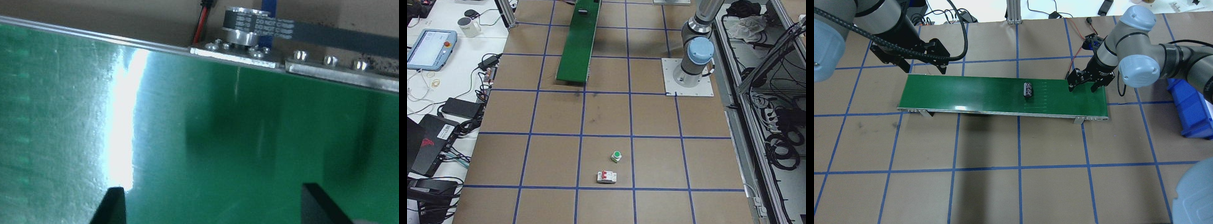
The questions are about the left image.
The glossy belt at (240, 139) is how far from the camera, in mm? No need to be exact. Tell me briefly.
Maybe 166 millimetres.

The toothed pulley at (242, 38) is how far from the camera, in mm? No need to be exact. Tell me briefly.
Maybe 182 millimetres.

In which direction and by how much should the end effector translate sideways to align with the glossy belt at (240, 139), in mm? No need to be exact. Tell me briefly.
Just about 16 millimetres to the right.

to point at the toothed pulley at (242, 38) how must the gripper move in left right and up down
Use mm. No need to be exact. Answer in a sentence.
It needs 20 millimetres to the right and 81 millimetres up.

In the image, to point at the glossy belt at (240, 139), up or down for the end effector? Answer in a sentence.
That's a move up.

